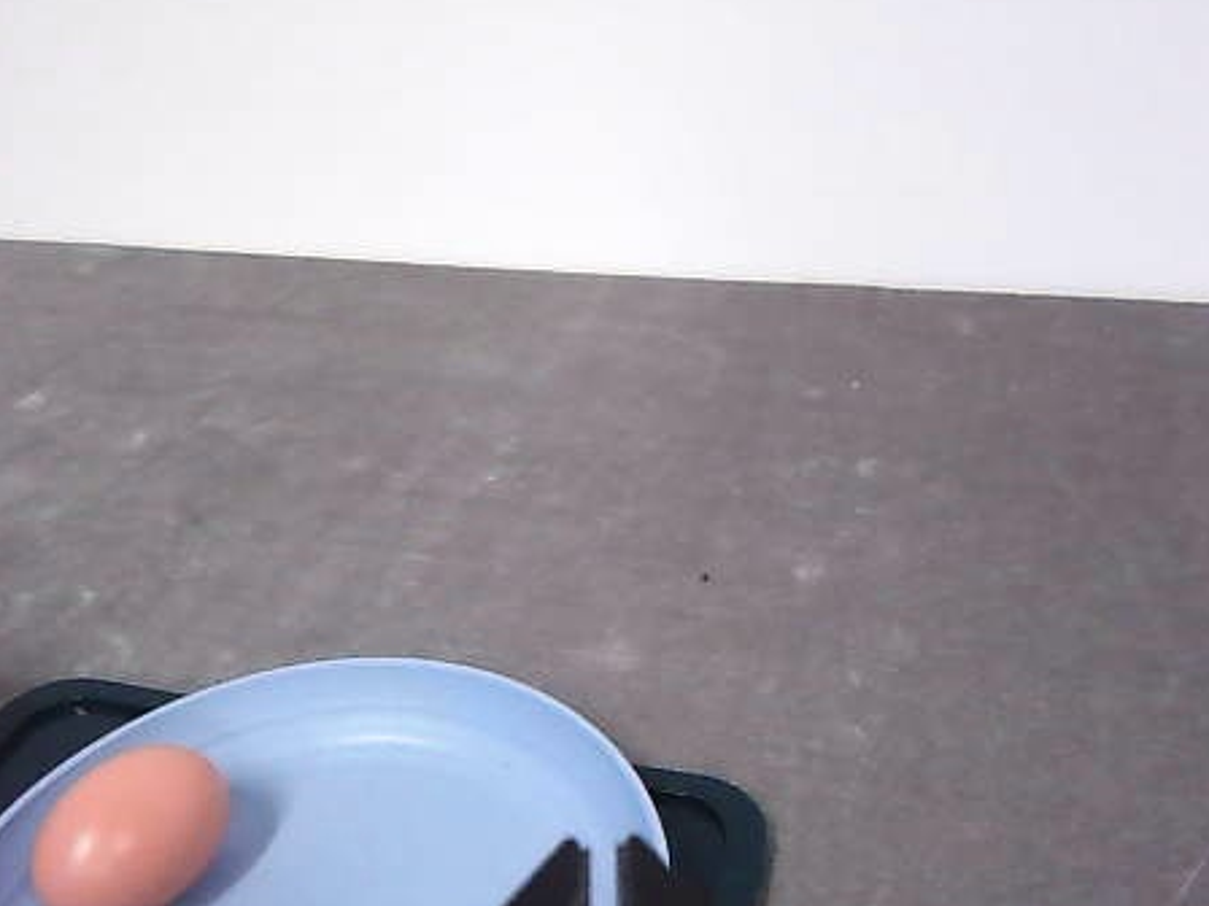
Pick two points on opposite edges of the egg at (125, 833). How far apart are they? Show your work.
True size ≈ 4.3 cm
Edges: (74, 782), (183, 891)
Apparent size = √((183 − 74)² + (891 − 782)²) = 154 px
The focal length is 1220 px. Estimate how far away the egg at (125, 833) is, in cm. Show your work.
Depth = focal length × true size / apparent size = 1220 × 4.3 / 154 = 34.1 cm
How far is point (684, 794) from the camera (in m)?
0.382
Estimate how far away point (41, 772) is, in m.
0.409
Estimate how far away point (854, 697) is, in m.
0.426
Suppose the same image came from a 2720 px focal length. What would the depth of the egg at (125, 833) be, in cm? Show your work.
Depth = focal length × true size / apparent size = 2720 × 4.3 / 154 = 75.9 cm
